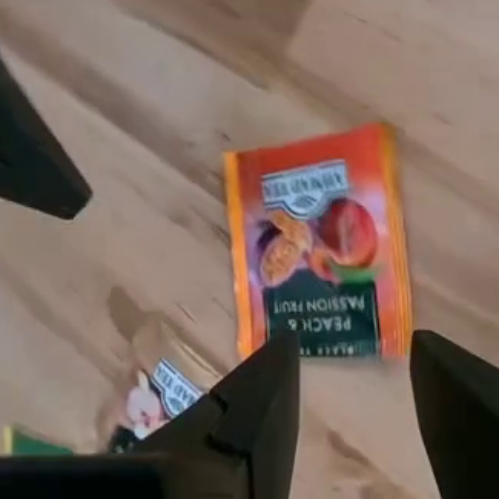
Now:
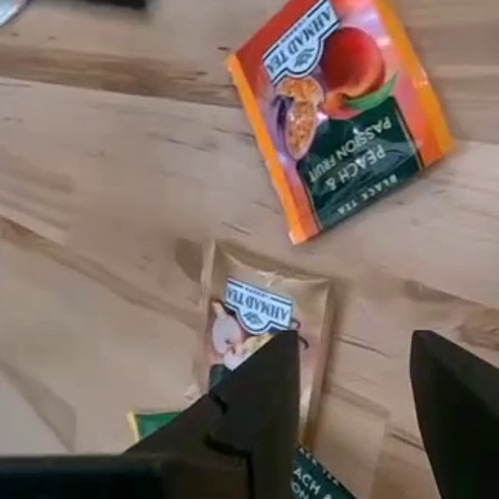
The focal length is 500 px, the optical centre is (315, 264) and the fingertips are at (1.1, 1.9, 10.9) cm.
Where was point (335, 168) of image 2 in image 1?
[300, 314]
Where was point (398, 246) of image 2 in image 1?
[336, 400]
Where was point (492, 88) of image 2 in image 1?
[457, 318]
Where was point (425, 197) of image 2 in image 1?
[373, 374]
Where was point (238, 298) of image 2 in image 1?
[167, 381]
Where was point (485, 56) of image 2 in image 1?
[461, 290]
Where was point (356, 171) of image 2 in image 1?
[320, 328]
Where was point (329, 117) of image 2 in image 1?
[310, 268]
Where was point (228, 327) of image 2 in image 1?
[147, 401]
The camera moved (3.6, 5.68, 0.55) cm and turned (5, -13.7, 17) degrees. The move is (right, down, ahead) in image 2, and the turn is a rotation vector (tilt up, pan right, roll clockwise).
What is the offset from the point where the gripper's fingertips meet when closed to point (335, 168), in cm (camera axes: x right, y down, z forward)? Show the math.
In image 1: (300, 314)
Lens distortion: small
With the camera's turn undone = (300, 314) rotated by (-5, 13.7, -17) degrees = (443, 344)
Parallax in y = 344 - 168 = 176 px
Pixels from centre = 344 - 264 = 80 px
Depth = (focal length * move down - pixels from centre * move ahead) / parallax = (500 * 5.68 - 80 * 0.55) / 176 = (2840 - 44) / 176 = 2796 / 176 = 15.9 cm
Right of the camera = (x - centre x) * depth / focal length = (335 - 315) * 15.9 / 500 = 0.6 cm
Down from the camera = (y - centre y) * depth / focal length = (168 - 264) * 15.9 / 500 = -3.1 cm
From the fingertips = (right, down, depth) - fingertips = (0.6, -3.1, 15.9) - (1.1, 1.9, 10.9) = (-0.5, -5.0, 5.0) cm
Between the fingers? no
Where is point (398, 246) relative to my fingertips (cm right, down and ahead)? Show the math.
In image 1: (336, 400)
Lens distortion: small
With the camera's turn undone = (336, 400) rotated by (-5, 13.7, -17) degrees = (510, 424)
Parallax in y = 424 - 246 = 178 px
Pixels from centre = 424 - 264 = 160 px
Depth = (focal length * move down - pixels from centre * move ahead) / parallax = (500 * 5.68 - 160 * 0.55) / 178 = (2840 - 88) / 178 = 2752 / 178 = 15.5 cm
Right of the camera = (x - centre x) * depth / focal length = (398 - 315) * 15.5 / 500 = 2.6 cm
Down from the camera = (y - centre y) * depth / focal length = (246 - 264) * 15.5 / 500 = -0.6 cm
From the fingertips = (right, down, depth) - fingertips = (2.6, -0.6, 15.5) - (1.1, 1.9, 10.9) = (1.5, -2.5, 4.6) cm
Between the fingers? no
